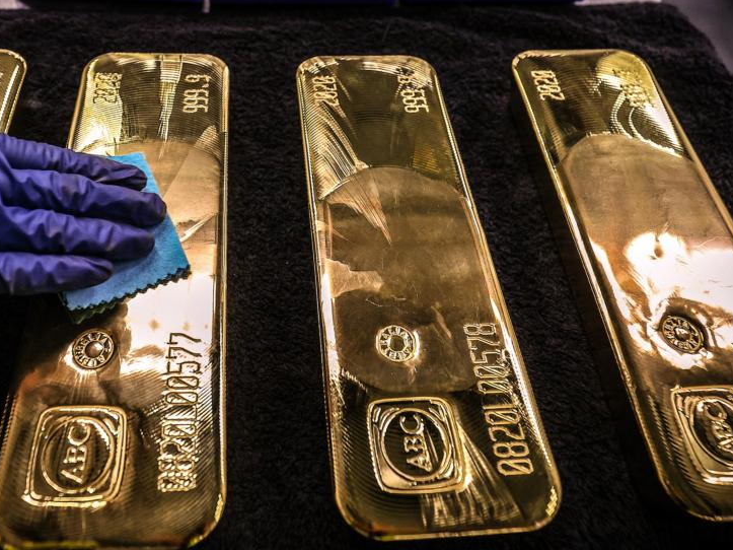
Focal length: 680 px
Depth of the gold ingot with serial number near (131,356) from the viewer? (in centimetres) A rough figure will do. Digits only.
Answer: 27
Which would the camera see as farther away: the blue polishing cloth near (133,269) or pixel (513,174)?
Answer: pixel (513,174)
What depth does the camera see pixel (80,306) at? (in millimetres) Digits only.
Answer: 271
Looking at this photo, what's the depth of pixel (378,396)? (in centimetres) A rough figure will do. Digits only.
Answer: 26
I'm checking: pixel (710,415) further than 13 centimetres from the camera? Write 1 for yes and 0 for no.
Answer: 1
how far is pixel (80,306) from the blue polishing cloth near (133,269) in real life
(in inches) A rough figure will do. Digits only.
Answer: 1
